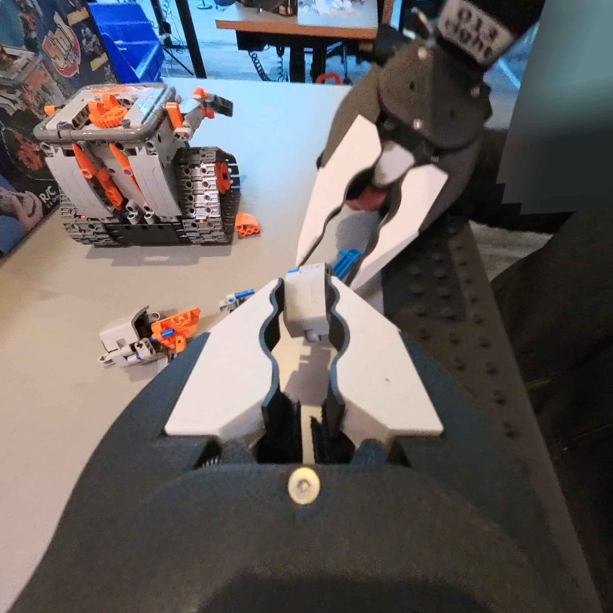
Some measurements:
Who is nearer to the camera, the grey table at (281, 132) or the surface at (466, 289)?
surface at (466, 289)

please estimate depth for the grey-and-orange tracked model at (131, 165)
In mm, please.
207

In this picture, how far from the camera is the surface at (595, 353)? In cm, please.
16.6

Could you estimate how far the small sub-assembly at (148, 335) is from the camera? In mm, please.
202

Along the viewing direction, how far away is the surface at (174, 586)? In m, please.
0.038

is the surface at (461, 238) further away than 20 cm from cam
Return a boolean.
True

